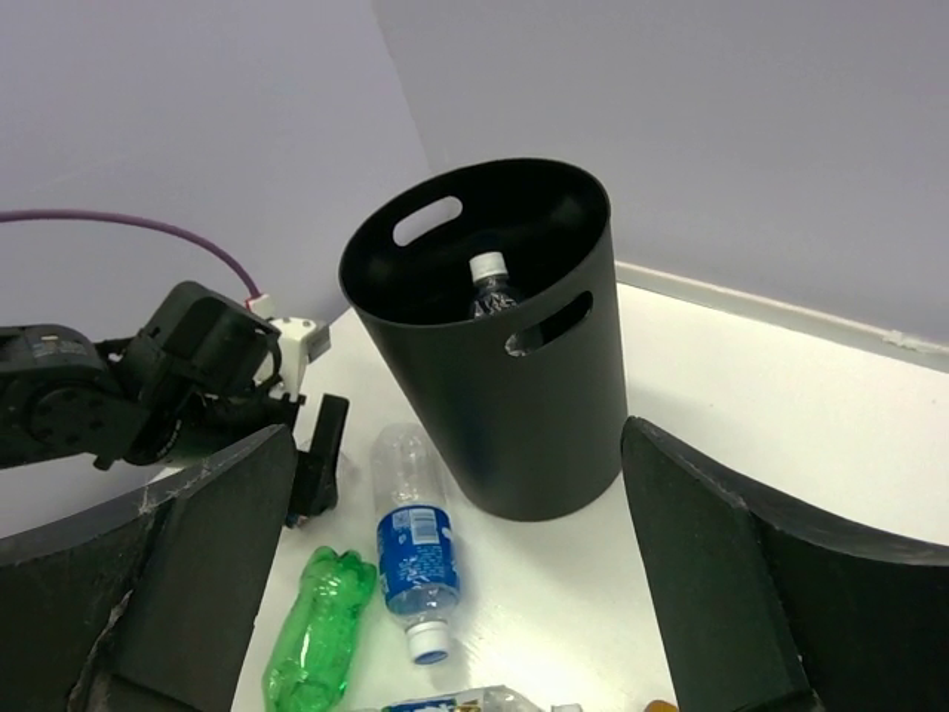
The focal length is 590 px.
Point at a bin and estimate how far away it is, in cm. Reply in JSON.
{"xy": [490, 371], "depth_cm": 36.8}
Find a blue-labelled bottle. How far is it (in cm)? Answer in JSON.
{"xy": [412, 542], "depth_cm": 45.9}
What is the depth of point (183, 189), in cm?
63.3
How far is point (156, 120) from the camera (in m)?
0.593
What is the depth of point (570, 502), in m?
0.489
